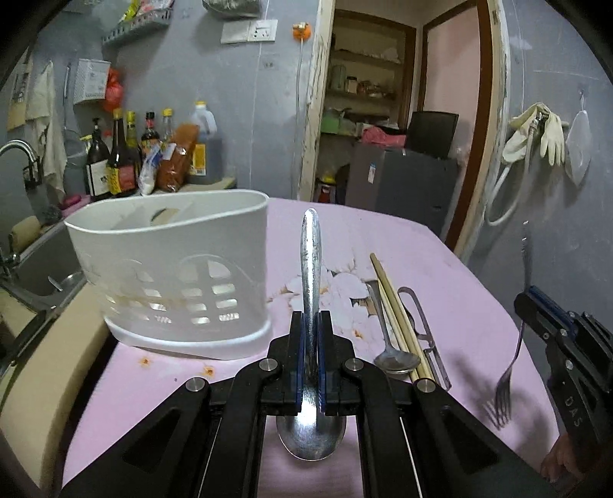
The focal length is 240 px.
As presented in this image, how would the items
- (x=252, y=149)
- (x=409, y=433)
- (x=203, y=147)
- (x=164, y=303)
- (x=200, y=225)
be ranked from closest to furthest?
(x=409, y=433) → (x=200, y=225) → (x=164, y=303) → (x=203, y=147) → (x=252, y=149)

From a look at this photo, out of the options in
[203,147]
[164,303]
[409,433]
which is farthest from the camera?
[203,147]

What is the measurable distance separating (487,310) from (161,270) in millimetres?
382

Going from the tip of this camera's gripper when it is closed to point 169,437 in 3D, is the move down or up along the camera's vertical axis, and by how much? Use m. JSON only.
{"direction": "down", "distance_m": 0.018}

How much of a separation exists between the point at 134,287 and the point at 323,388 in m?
0.147

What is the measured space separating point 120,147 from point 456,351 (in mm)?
837

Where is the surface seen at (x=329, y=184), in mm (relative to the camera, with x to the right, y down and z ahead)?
(171, -590, 1798)

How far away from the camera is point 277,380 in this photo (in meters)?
0.073

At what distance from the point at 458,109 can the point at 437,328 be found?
55.17 inches

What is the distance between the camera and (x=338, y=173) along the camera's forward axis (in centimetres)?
166.2

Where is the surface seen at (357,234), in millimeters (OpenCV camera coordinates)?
(89, -43, 410)

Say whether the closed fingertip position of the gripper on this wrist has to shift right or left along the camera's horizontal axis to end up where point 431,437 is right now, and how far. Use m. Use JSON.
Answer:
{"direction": "right", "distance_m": 0.034}

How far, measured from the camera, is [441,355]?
20.0 cm

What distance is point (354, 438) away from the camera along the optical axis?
0.436 ft

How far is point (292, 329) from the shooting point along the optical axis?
0.342ft

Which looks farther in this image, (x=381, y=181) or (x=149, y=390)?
(x=381, y=181)

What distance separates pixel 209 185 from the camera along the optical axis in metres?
0.610

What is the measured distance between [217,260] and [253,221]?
3.3 cm

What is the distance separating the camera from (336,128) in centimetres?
162.2

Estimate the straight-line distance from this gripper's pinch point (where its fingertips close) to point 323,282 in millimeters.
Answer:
156

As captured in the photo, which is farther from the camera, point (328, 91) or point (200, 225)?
point (328, 91)

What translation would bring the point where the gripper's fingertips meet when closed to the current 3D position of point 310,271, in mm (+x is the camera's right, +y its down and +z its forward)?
(2, -27, 3)

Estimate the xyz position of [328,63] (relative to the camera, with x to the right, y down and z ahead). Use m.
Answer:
(0.064, -0.614, 0.547)

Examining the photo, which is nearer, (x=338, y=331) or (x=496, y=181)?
(x=338, y=331)

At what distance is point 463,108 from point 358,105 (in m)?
0.952

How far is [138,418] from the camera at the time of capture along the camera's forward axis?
115mm

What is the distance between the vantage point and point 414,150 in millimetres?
1311
